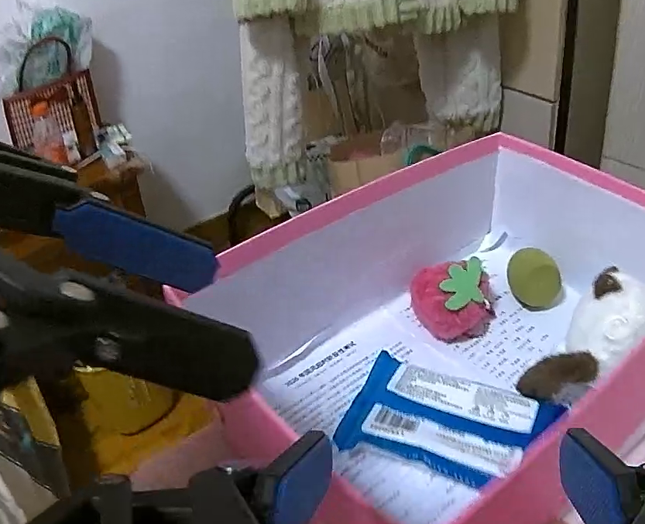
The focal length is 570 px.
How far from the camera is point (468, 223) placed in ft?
1.505

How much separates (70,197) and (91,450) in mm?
1175

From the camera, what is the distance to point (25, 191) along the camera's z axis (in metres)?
0.166

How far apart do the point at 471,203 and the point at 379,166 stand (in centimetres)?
71.6

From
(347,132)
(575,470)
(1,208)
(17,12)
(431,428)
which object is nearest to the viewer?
(575,470)

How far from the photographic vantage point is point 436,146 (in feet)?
3.891

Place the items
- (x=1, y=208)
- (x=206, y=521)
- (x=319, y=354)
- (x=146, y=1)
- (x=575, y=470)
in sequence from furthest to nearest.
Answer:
(x=146, y=1)
(x=319, y=354)
(x=1, y=208)
(x=575, y=470)
(x=206, y=521)

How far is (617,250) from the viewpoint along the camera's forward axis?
1.236ft

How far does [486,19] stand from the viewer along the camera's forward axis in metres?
1.119

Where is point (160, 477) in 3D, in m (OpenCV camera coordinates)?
(-0.109, 0.134, 0.344)

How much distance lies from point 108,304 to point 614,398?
225 mm

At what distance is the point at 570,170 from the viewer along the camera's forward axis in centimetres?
39.0

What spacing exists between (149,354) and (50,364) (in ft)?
0.080

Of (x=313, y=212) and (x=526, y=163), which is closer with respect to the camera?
(x=313, y=212)

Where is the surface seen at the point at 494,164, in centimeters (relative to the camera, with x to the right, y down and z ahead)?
(13.6, -8.0, 44.6)

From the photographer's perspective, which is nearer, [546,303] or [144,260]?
[144,260]

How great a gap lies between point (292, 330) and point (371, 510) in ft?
0.678

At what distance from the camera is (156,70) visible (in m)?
1.445

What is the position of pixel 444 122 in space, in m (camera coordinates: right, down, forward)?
(0.263, -0.315, 1.251)

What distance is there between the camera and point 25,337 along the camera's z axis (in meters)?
0.097

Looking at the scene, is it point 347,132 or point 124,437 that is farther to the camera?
point 347,132

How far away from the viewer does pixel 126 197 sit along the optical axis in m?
1.179

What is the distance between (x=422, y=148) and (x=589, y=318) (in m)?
0.878
